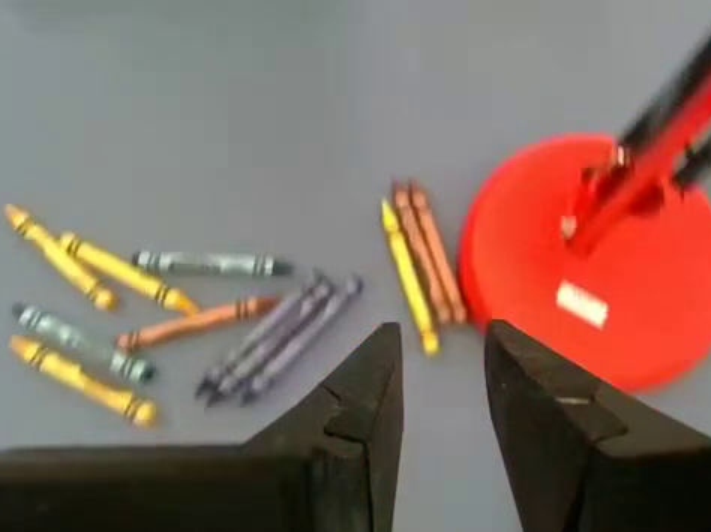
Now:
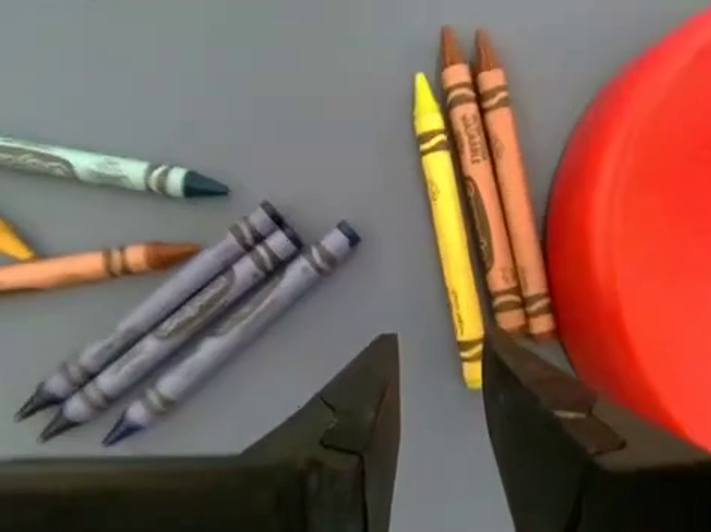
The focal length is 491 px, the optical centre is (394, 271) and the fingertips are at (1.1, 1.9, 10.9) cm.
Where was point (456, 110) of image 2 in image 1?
[404, 217]
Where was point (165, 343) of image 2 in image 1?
[267, 349]
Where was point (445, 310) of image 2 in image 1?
[411, 316]
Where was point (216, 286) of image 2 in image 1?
[292, 316]
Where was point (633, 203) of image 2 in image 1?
[490, 249]
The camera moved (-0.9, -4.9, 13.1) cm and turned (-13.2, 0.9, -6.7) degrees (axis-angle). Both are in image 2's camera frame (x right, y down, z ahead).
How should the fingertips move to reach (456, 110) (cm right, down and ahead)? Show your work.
Same point in image 1: (404, 217)
Lens distortion: small
Corrected for the turn = (404, 217) rotated by (13.2, -0.9, 6.7) degrees = (410, 99)
Shift in x = 410 − 456 = -46 px
Pixels from centre = 410 − 394 = 16 px
Depth = (focal length × move right − pixels from centre × move ahead) / shift = (491 × (-0.9) − 16 × 13.1) / (-46) = (-441.9 − 209.6) / (-46) = -651.5 / (-46) = 14.2 cm
Right of the camera = (x − centre x) × depth / focal length = (456 − 394) × 14.2 / 491 = 1.8 cm
Down from the camera = (y − centre y) × depth / focal length = (110 − 271) × 14.2 / 491 = -4.7 cm
From the fingertips = (right, down, depth) − fingertips = (1.8, -4.7, 14.2) − (1.1, 1.9, 10.9) = (0.7, -6.6, 3.3) cm
Between the fingers? no
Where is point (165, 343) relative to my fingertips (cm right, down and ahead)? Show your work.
Same point in image 1: (267, 349)
Lens distortion: small
Corrected for the turn = (267, 349) rotated by (13.2, -0.9, 6.7) degrees = (258, 220)
Shift in y = 220 − 343 = -123 px
Pixels from centre = 220 − 271 = -51 px
Depth = (focal length × move down − pixels from centre × move ahead) / shift = (491 × (-4.9) − (-51) × 13.1) / (-123) = (-2405.9 − (-668.1)) / (-123) = -1737.8 / (-123) = 14.1 cm
Right of the camera = (x − centre x) × depth / focal length = (165 − 394) × 14.1 / 491 = -6.6 cm
Down from the camera = (y − centre y) × depth / focal length = (343 − 271) × 14.1 / 491 = 2.1 cm
From the fingertips = (right, down, depth) − fingertips = (-6.6, 2.1, 14.1) − (1.1, 1.9, 10.9) = (-7.7, 0.2, 3.2) cm
Between the fingers? no
